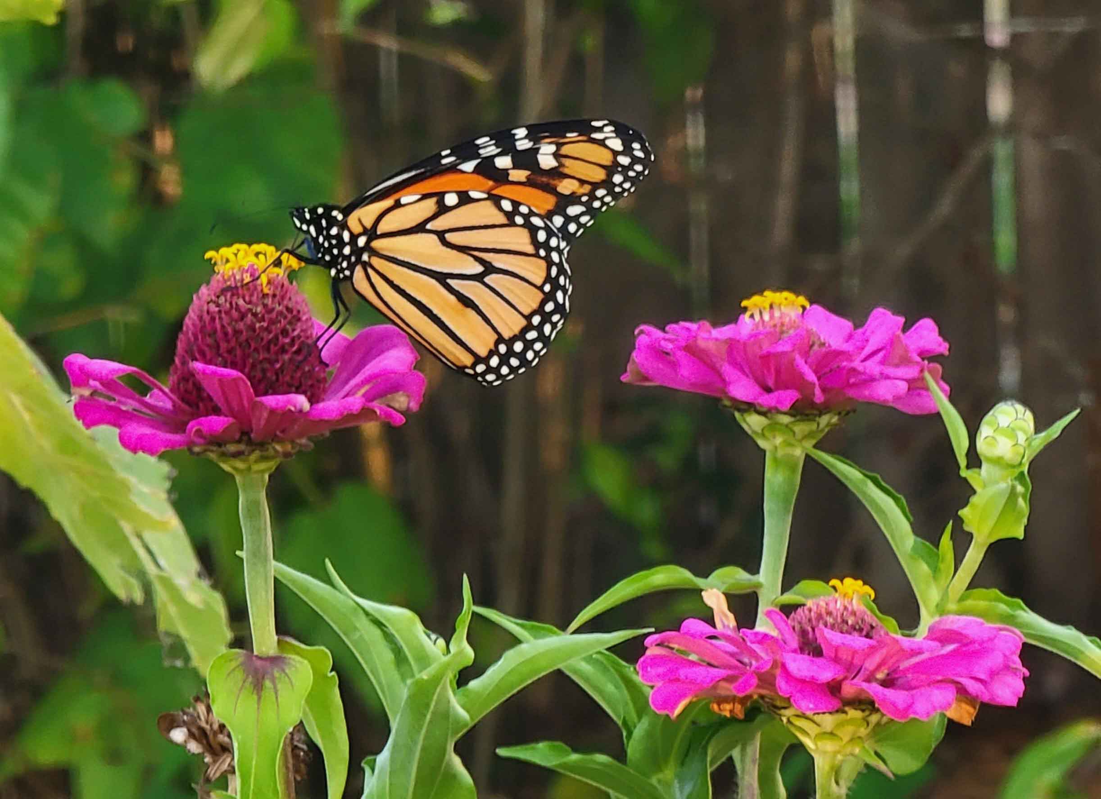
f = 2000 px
**Please tell me the depth of the point at x=483, y=217 as seen from the camera. [centimetres] No need to be exact.**
43 cm

**The spent flower head seen at x=250, y=374 — depth (centimetres)? No need to be exact.**
31 cm

**Compute the depth of the pink flower cone seen at x=835, y=661 in camera coordinates. [centimetres] No need to be exact.**
29 cm

**distance the thick green stalk seen at x=258, y=559 and the spent flower head seen at x=250, y=374
[centimetres] No need to be exact.**
3 cm

